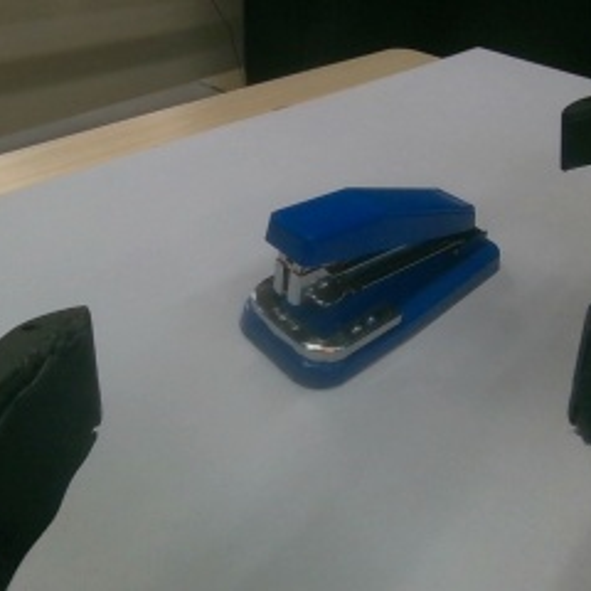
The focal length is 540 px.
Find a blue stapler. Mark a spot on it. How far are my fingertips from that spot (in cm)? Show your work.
Where the fingertips would meet: pixel (324, 331), depth ~ 11.4 cm
Blue stapler: pixel (387, 252), depth ~ 23.2 cm
Ahead = object depth - fingertip depth = 23.2 - 11.4 = 11.8 cm
Right of the fingertips ~ 3.8 cm
Down from the fingertips ~ -2.6 cm
Distance = sqrt(ahead**2 + right**2 + down**2) = sqrt(11.8**2 + 3.8**2 + (-2.6)**2) = 12.7 cm
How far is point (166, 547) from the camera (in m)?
0.16
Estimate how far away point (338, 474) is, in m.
0.18
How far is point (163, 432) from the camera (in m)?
0.19
